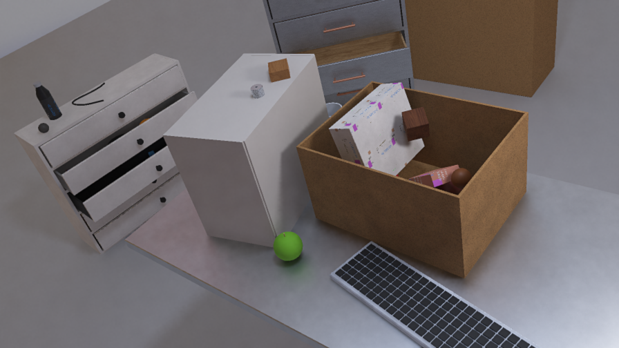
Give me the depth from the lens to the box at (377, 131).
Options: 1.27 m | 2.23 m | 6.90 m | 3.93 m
1.27 m
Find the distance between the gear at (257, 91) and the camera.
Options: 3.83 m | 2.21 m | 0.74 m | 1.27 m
1.27 m
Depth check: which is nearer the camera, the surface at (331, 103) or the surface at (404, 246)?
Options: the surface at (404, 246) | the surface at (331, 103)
the surface at (404, 246)
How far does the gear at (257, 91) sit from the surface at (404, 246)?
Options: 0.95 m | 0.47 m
0.47 m
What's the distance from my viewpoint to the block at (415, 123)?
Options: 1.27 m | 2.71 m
1.27 m
